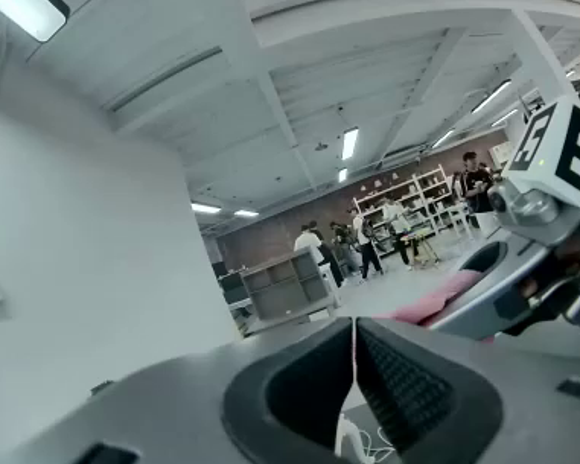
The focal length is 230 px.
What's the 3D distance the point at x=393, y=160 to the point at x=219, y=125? 323 centimeters
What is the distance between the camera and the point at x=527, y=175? 9 centimeters
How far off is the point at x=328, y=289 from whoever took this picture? 267 centimeters
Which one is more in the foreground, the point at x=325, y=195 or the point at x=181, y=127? The point at x=181, y=127
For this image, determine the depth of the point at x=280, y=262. 271 centimeters
